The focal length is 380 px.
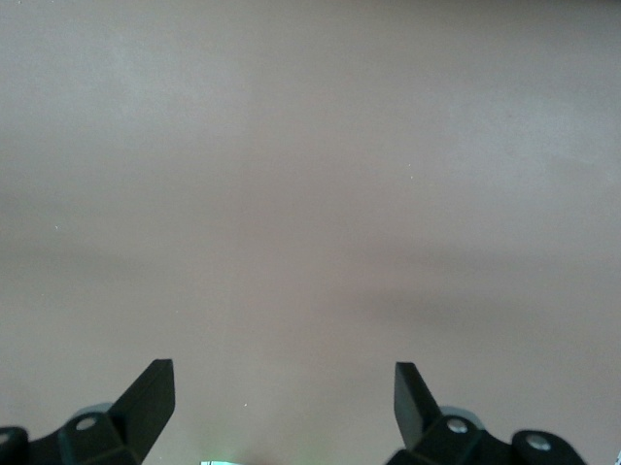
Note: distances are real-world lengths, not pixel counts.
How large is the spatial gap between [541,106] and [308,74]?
1.152 feet

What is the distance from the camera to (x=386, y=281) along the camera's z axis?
2.005 ft

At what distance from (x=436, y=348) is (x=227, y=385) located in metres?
0.36

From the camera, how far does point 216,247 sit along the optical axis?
0.59 metres

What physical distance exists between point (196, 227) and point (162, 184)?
8.2cm

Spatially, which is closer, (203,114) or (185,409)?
(203,114)

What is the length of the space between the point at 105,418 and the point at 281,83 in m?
0.51

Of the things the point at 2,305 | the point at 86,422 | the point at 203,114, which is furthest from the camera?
the point at 2,305

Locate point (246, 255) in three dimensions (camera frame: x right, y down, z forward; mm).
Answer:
(-102, 37, 598)

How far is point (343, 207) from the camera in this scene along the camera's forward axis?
584 millimetres

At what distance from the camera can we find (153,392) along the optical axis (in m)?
0.13

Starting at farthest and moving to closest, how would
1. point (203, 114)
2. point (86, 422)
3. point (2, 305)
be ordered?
point (2, 305), point (203, 114), point (86, 422)

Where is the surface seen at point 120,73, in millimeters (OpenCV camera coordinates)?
(-272, -229, 537)

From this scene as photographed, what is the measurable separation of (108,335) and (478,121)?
0.68 metres

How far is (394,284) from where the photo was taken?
61.3 cm

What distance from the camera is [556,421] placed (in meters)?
0.67

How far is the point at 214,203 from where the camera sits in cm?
58.0

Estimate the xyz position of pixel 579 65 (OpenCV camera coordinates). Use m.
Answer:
(0.394, -0.245, 0.544)

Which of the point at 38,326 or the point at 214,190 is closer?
the point at 214,190

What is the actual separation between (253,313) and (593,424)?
64.6cm

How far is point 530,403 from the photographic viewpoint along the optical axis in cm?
66.2

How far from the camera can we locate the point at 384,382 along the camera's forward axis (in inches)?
25.61

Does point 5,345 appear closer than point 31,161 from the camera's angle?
No
